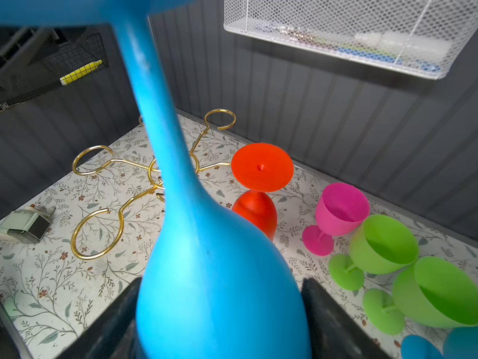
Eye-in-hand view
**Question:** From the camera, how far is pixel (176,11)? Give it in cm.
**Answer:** 59.9 centimetres

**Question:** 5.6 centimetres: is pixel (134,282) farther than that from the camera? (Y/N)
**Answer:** Y

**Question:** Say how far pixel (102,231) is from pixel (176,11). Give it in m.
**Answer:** 0.643 metres

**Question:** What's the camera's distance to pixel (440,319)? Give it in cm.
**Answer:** 29.4 centimetres

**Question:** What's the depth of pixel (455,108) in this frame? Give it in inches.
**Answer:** 16.5 inches

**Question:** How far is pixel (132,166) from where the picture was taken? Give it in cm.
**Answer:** 65.0 centimetres

